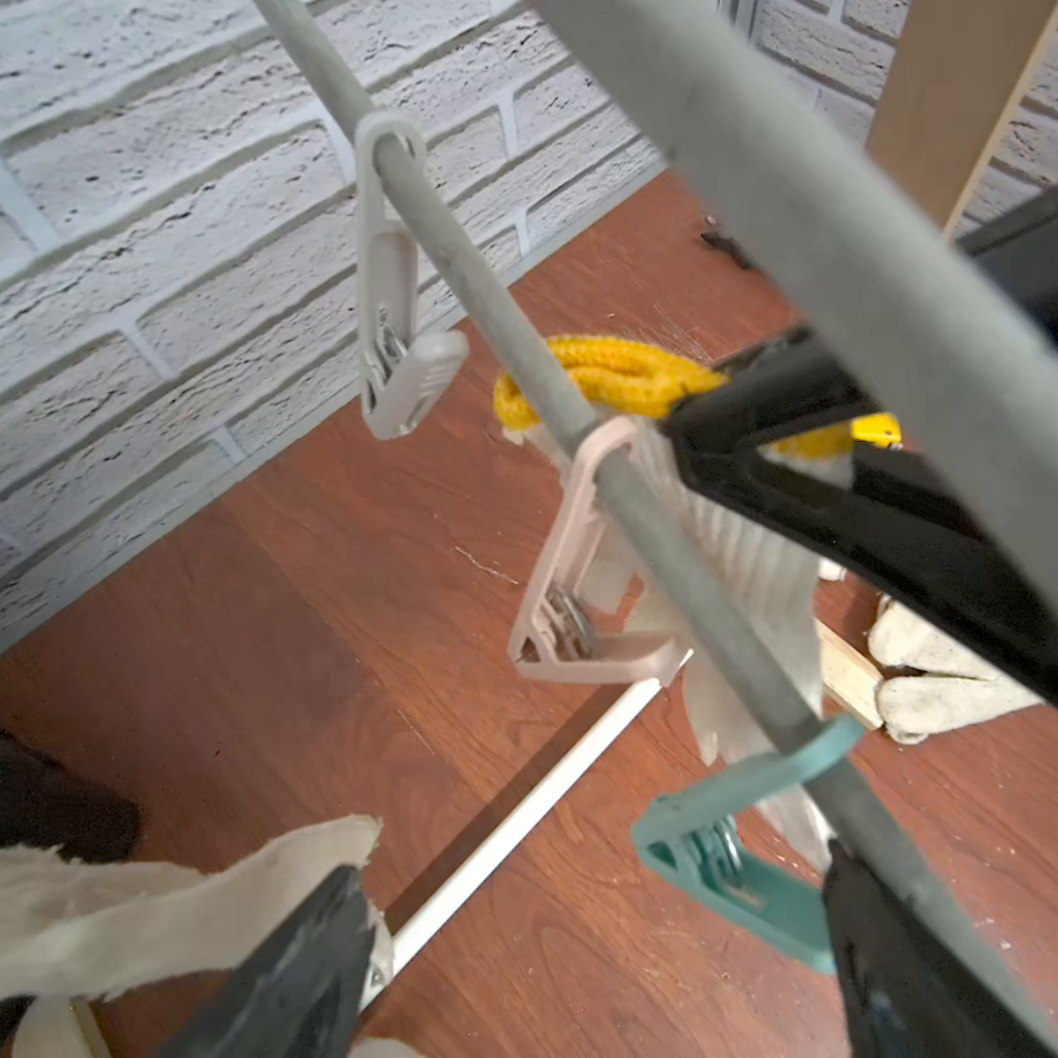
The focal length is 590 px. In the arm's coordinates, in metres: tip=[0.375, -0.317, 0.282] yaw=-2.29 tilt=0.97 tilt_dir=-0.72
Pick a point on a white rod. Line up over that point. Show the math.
White rod: at (572, 765)
Going straight down, the gripper lands at: (605, 892)
Gap right in the picture ≈ -0.019 m
Gap up in the picture ≈ 0.059 m
Picture right, in the arm's axes = (cos(yaw), sin(yaw)) = (cos(-2.29), sin(-2.29)) = (-0.659, -0.752)
Picture up, in the arm's axes = (-sin(yaw), cos(yaw)) = (0.752, -0.659)
Move = gap right · picture right + gap up · picture up = -0.019 · (-0.659, -0.752) + 0.059 · (0.752, -0.659) = (0.057, -0.025) m
Target = tip + move = (0.375, -0.317) + (0.057, -0.025) = (0.432, -0.342) m
Distance to move = √(0.057² + (-0.025)²) = 0.062 m
Lined up before the move (within 0.02 m)? 0.062 ≥ 0.02, so no
